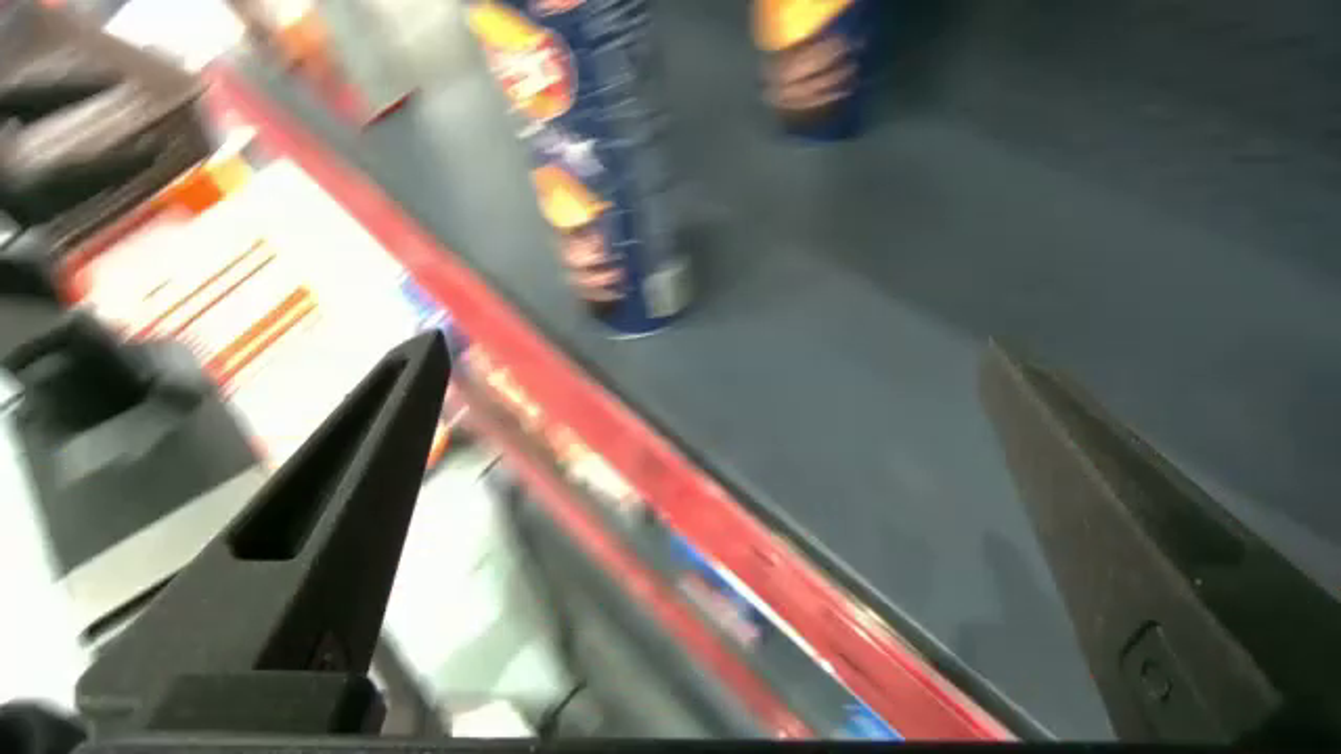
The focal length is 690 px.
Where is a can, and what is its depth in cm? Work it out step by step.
Pixel: (811, 84)
Opposite edges: (765, 70), (868, 70)
Apparent size = 868 - 765 = 103 px
Physical size: about 6.1 cm
Depth = focal length * physical size / apparent size = 690 * 6.1 / 103 = 40.9 cm
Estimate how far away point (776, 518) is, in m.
0.305
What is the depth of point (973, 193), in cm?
38.5
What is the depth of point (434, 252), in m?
0.447
